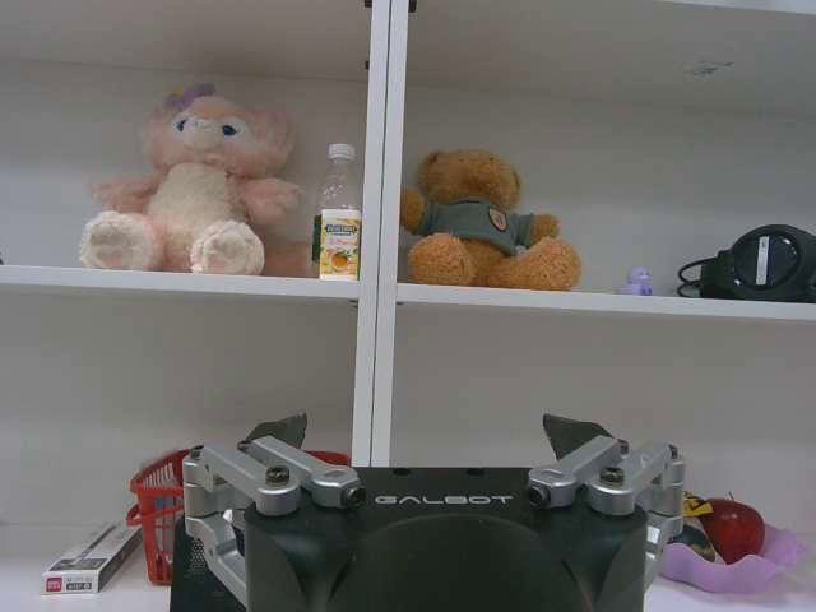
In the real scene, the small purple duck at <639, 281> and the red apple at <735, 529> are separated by 35.3 centimetres, point to point.
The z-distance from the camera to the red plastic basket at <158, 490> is 53.8 centimetres.
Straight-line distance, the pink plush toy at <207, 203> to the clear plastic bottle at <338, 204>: 15.8 centimetres.
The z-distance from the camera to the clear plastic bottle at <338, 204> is 60.9 centimetres.
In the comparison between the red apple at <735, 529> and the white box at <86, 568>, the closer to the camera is the white box.
